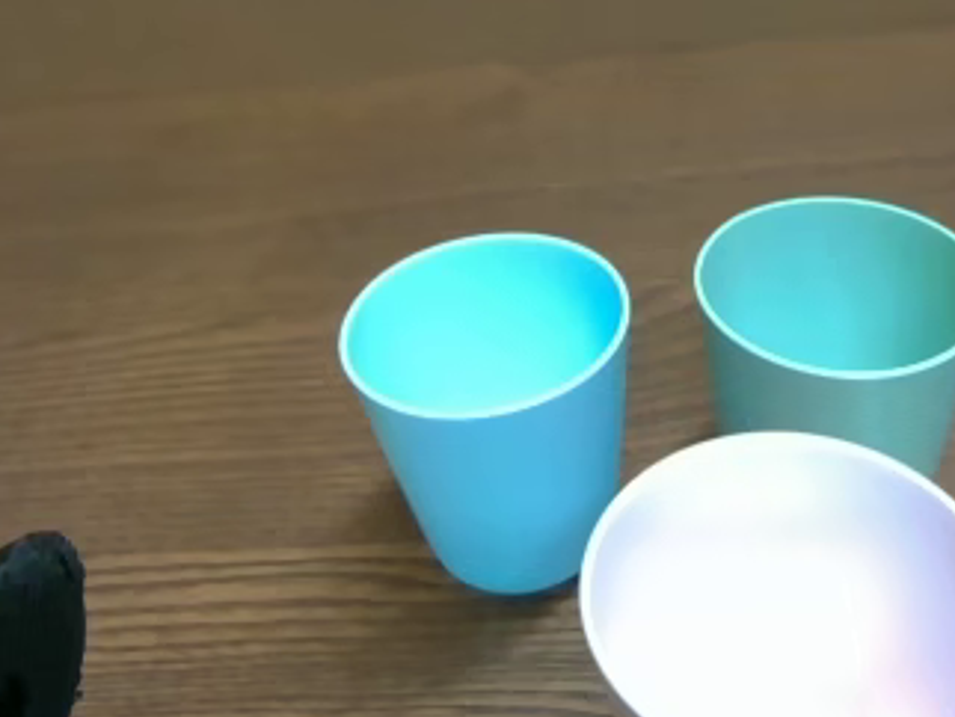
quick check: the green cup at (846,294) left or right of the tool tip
right

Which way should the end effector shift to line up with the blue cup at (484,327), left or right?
left

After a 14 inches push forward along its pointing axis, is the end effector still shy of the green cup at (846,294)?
no

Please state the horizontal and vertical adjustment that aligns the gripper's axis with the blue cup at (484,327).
0.024 metres to the left, 0.078 metres down

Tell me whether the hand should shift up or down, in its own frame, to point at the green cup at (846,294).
down

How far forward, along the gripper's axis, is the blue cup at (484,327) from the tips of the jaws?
0.178 metres

